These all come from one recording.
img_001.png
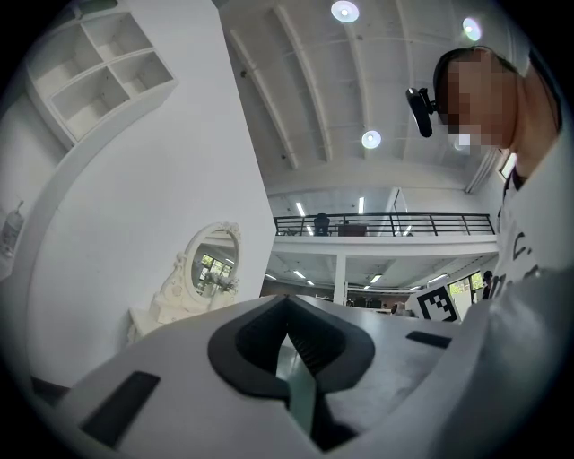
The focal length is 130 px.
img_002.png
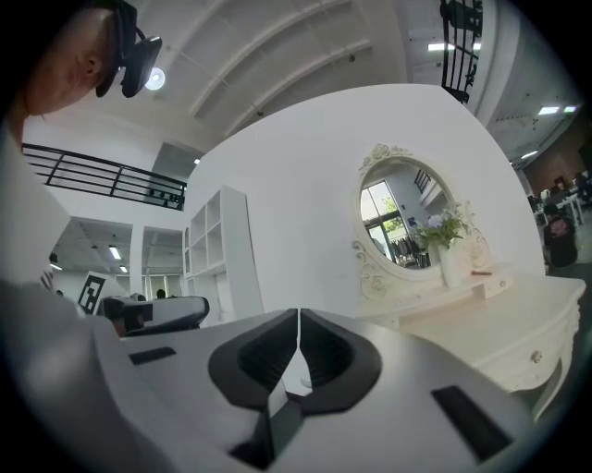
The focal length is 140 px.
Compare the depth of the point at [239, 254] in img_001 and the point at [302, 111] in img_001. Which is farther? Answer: point at [302, 111] in img_001
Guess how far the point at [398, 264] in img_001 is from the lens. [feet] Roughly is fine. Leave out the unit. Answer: 10
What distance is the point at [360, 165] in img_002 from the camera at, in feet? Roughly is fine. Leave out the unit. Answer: 2
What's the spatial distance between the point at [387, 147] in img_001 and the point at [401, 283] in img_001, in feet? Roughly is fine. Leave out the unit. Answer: 18
